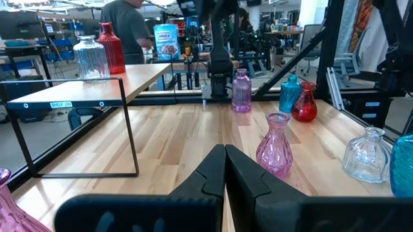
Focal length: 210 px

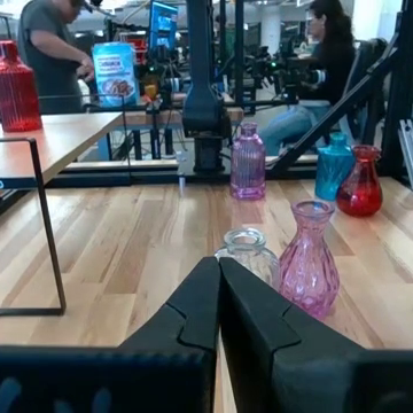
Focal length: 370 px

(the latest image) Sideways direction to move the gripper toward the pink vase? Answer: right
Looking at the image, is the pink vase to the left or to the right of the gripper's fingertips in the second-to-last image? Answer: right
